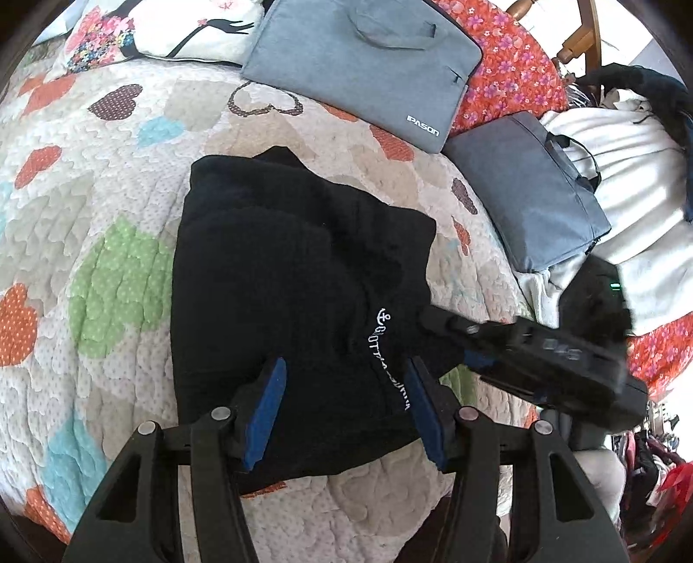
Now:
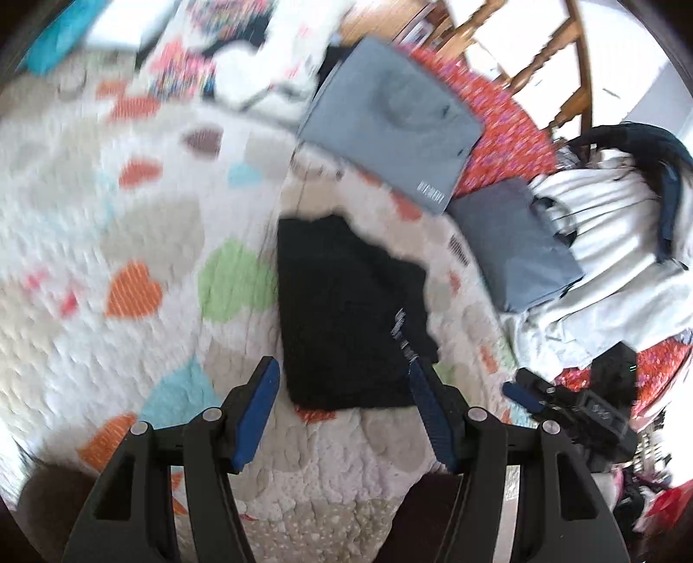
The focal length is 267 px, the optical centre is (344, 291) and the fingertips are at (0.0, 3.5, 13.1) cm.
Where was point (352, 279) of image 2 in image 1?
[303, 252]
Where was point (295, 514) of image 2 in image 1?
out of view
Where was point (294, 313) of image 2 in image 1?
[188, 326]
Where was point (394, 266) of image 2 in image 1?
[376, 221]
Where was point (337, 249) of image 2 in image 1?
[277, 202]
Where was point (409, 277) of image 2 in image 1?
[400, 234]
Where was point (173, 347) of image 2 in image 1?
[50, 398]
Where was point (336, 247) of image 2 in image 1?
[275, 199]
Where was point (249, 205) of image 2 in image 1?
[157, 167]
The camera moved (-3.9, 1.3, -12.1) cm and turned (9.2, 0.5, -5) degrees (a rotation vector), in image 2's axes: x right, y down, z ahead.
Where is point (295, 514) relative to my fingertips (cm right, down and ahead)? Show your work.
Same point in image 1: out of view, so can't triangulate
Depth ≈ 16.7 cm
Right of the camera ≈ -4.3 cm
Down from the camera ≈ 19.3 cm
Offset = (right, down, depth) - fingertips = (-4.3, 19.3, 16.7) - (0.0, 3.5, 13.1) = (-4.3, 15.8, 3.6) cm
Between the fingers? no
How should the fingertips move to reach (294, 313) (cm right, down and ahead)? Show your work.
Same point in image 1: (188, 326)
Lens distortion: too large to triangulate
Depth ≈ 25.0 cm
Right of the camera = (x - centre x) * depth / focal length = (294 - 344) * 25.0 / 267 = -4.7 cm
Down from the camera = (y - centre y) * depth / focal length = (313 - 291) * 25.0 / 267 = 2.1 cm
Offset = (right, down, depth) - fingertips = (-4.7, 2.1, 25.0) - (0.0, 3.5, 13.1) = (-4.7, -1.4, 11.9) cm
Between the fingers? no
